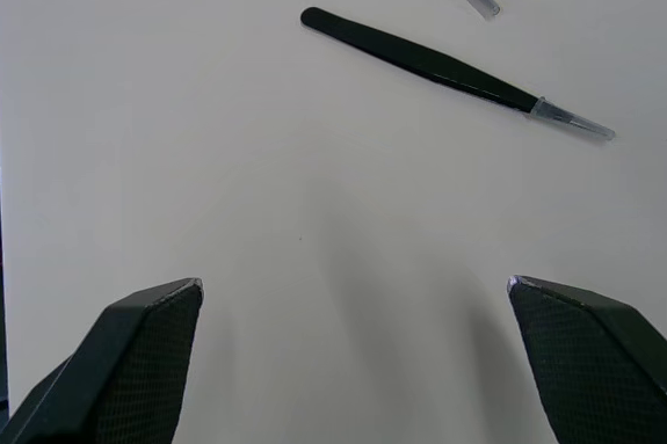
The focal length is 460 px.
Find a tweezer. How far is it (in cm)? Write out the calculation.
Pixel: (432, 65)
Edges: (303, 13), (612, 137)
Size in pixels = sqrt((612 - 303)**2 + (137 - 13)**2) = 333 px
Actual size ~ 12.3 cm
Distance from the camera = focal length * actual size / size in pixels = 460 * 12.3 / 333 = 17.0 cm
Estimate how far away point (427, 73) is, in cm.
16.0
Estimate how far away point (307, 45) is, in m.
0.18
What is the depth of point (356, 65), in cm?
17.1
